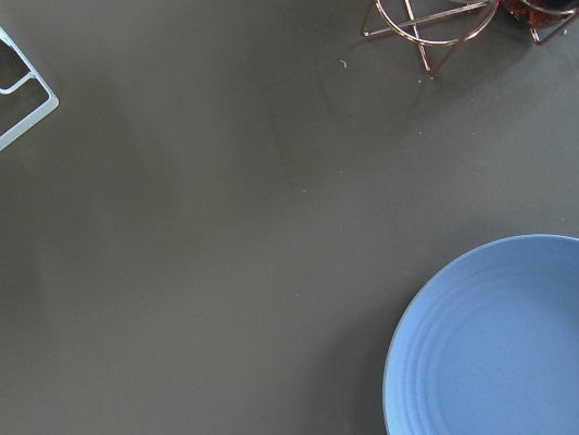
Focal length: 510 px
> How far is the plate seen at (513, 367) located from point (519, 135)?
around 0.176 m
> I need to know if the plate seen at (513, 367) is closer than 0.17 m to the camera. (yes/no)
no
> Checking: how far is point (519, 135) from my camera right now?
around 0.397 m
